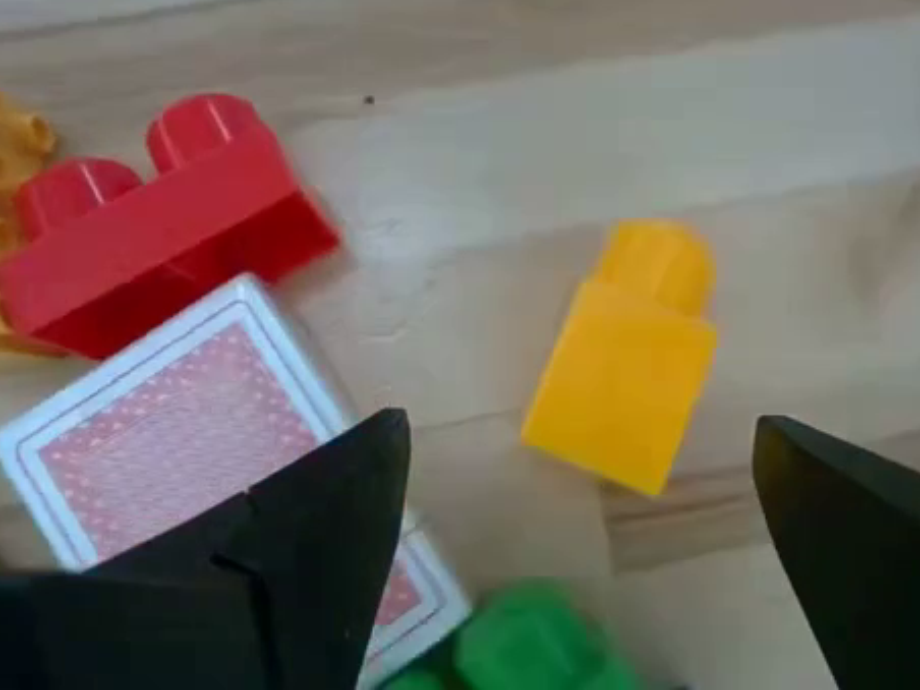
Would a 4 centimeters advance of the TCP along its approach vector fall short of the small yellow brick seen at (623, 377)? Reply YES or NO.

NO

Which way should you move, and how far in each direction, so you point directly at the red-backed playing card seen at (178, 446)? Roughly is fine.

8 centimeters left / 2 centimeters down

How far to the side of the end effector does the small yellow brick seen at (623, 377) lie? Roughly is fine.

1 centimeter right

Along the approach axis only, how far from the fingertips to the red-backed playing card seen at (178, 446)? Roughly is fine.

3 centimeters

